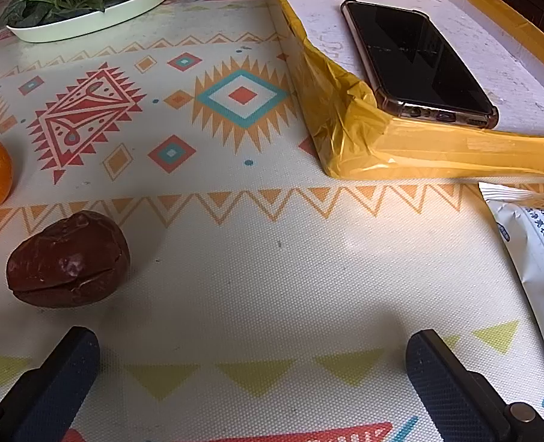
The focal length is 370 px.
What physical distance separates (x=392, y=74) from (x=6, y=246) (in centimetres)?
22.1

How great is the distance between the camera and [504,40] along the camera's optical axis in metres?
0.28

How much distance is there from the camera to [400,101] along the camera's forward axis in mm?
181

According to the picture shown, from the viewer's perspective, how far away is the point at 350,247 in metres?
0.14

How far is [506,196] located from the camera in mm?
142

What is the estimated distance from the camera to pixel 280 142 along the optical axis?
0.17 meters

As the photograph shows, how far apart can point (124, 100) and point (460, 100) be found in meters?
0.20

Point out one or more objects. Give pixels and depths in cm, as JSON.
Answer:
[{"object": "yellow tray", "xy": [467, 153], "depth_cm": 14.0}]

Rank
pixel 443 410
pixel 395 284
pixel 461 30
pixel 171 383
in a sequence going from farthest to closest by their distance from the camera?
pixel 461 30
pixel 395 284
pixel 171 383
pixel 443 410

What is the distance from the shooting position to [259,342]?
116 mm

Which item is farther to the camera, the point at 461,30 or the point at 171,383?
the point at 461,30

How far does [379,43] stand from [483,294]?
0.18m

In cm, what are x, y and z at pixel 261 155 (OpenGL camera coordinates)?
(-0.5, 3.0, -16.8)

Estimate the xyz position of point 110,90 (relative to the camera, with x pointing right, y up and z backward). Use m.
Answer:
(-0.097, 0.080, -0.200)

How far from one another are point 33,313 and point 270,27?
0.810ft

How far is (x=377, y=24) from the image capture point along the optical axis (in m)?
0.24

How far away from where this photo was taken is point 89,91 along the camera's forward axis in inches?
7.87

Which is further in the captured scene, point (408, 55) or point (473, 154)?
point (408, 55)
